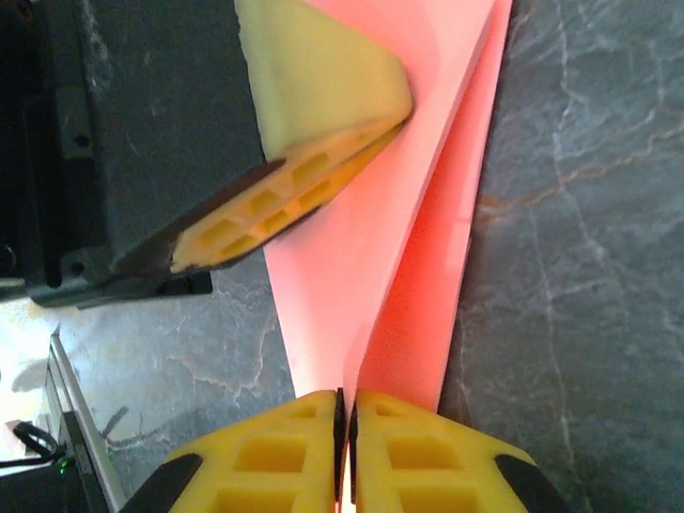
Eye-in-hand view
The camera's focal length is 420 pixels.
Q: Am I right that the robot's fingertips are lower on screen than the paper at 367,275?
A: yes
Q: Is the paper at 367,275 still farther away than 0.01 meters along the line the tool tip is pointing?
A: yes
